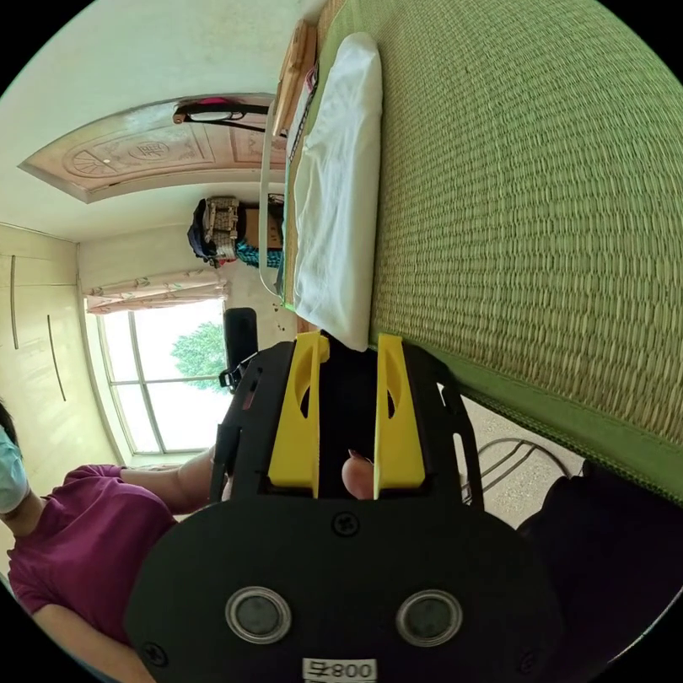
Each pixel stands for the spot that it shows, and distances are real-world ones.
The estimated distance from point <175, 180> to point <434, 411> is 2.30 metres.
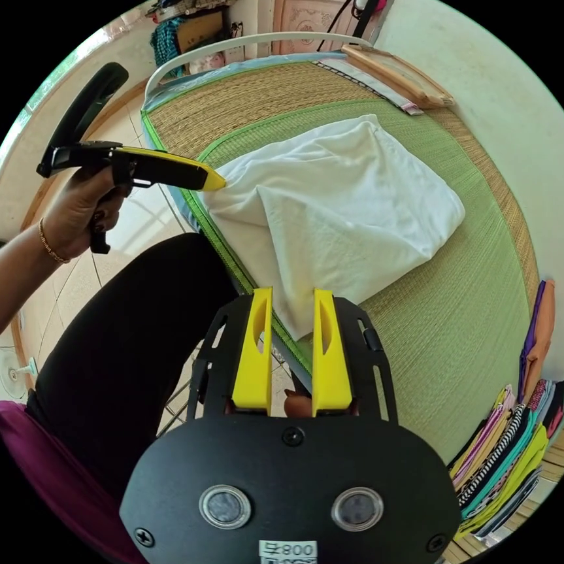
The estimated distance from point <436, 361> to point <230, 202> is 0.38 metres.
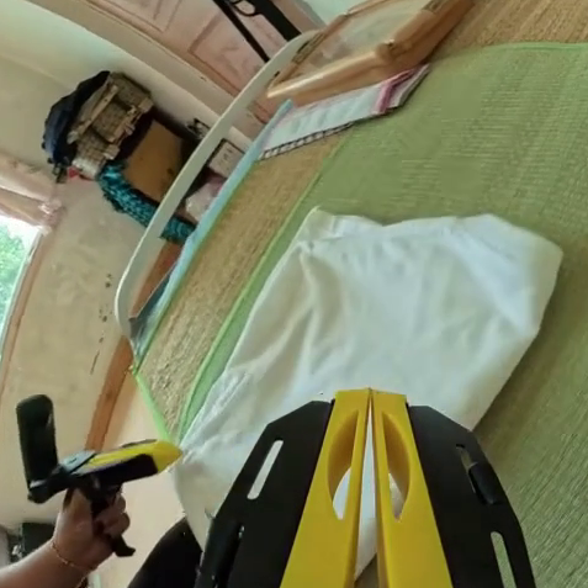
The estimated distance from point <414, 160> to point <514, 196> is 0.15 metres.
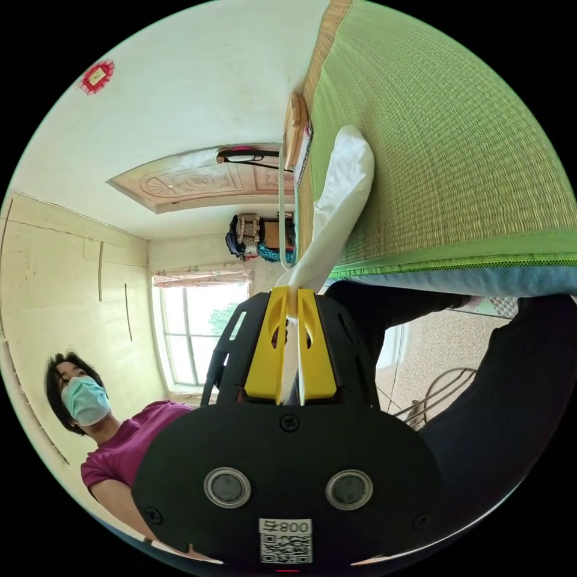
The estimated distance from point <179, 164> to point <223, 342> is 1.77 metres.
